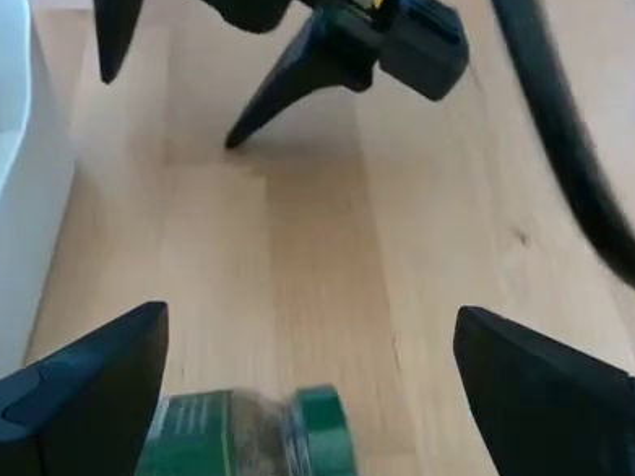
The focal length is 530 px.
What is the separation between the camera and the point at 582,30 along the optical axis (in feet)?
1.037

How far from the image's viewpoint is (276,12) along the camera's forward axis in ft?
0.444

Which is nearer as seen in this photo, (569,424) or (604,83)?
(569,424)

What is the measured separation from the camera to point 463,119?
0.893ft

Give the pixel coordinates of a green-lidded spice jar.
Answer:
[252, 455]

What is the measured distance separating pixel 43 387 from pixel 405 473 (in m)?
0.152

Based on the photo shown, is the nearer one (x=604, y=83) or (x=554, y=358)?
(x=554, y=358)

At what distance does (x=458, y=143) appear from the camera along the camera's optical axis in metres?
0.264

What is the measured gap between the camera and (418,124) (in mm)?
267

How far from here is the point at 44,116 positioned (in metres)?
0.191

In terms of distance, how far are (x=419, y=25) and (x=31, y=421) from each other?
0.168m

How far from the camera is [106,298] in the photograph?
0.205 metres

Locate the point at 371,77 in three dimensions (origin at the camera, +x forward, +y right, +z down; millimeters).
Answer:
(192, 19, -58)

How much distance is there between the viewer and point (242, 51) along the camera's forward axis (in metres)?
0.282

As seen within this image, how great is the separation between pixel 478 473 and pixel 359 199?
0.119 m

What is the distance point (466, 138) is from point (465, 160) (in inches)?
0.52

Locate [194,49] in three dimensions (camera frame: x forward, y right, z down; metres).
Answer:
(0.279, -0.067, -0.102)

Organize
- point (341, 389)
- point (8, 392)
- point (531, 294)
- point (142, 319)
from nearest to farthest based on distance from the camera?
point (8, 392), point (142, 319), point (341, 389), point (531, 294)
